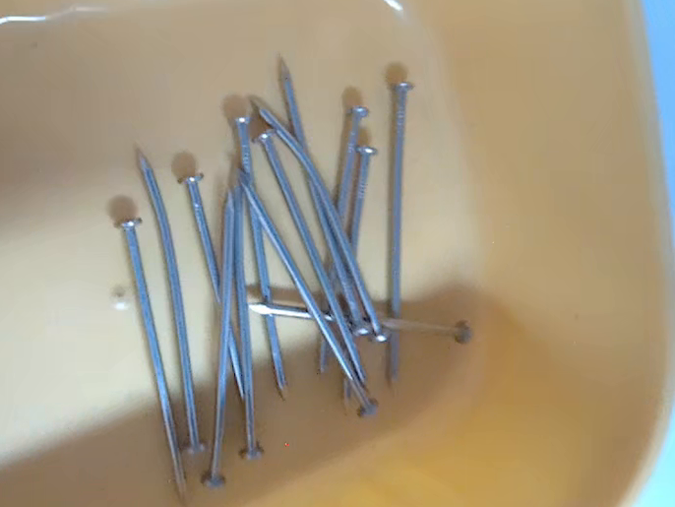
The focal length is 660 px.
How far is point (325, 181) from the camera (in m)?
0.189
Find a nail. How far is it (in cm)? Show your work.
Location: (130, 225)
Opposite edges: (128, 219), (176, 489)
Size in pixels = sqrt((176 - 128)^2 + (489 - 219)^2) = 274 px
True size ≈ 6.8 cm
Depth = focal length * true size / size in pixels = 660 * 6.8 / 274 = 16.4 cm
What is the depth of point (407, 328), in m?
0.201
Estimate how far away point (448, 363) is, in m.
0.210
